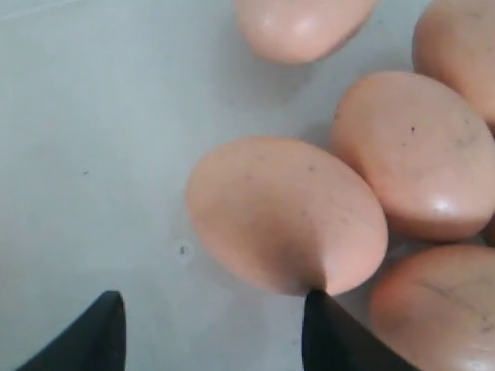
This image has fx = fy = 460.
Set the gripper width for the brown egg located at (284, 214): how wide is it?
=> 5.6 cm.
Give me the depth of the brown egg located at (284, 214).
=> 11.6 cm.
